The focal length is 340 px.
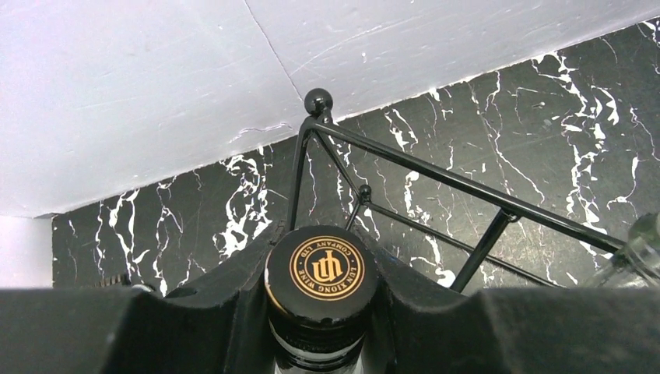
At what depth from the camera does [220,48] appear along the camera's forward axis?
0.227 metres

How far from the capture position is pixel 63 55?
0.205 metres

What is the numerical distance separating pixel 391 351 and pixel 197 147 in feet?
1.054

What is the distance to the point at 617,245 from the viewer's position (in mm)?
105

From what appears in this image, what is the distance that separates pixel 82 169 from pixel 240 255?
32.6cm

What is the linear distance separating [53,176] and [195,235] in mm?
155

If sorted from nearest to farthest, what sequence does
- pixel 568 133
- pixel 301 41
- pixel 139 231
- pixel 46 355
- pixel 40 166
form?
pixel 46 355, pixel 301 41, pixel 568 133, pixel 40 166, pixel 139 231

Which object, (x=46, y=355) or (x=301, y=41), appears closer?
(x=46, y=355)

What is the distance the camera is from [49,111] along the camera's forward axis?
0.815 feet

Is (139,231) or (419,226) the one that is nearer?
(419,226)

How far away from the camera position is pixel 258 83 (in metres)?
0.271

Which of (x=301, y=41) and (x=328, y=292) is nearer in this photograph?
(x=328, y=292)

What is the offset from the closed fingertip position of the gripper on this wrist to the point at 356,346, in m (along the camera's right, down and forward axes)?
(0.012, 0.026, -0.055)

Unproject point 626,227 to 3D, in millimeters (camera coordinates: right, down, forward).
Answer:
(247, 30, 272)

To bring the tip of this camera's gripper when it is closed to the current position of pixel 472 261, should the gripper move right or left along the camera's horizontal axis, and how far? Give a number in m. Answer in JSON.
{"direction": "right", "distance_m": 0.062}

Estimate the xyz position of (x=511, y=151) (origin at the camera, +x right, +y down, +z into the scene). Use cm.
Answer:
(17.2, -3.5, 30.6)

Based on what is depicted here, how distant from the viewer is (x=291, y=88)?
286 millimetres

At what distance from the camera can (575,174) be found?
289 mm

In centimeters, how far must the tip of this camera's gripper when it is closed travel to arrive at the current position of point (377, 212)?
18.2

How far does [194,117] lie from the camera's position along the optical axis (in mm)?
294

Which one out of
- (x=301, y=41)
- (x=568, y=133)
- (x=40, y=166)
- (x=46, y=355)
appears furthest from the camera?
(x=40, y=166)

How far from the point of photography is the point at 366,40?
0.821 feet

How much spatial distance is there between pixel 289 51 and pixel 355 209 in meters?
0.154

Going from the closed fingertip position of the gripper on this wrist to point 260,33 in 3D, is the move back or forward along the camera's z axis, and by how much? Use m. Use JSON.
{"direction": "forward", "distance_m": 0.073}

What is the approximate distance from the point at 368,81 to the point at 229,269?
0.249 metres

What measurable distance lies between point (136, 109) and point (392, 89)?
8.83 inches

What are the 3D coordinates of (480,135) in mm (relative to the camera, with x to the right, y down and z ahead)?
(148, -52, 315)
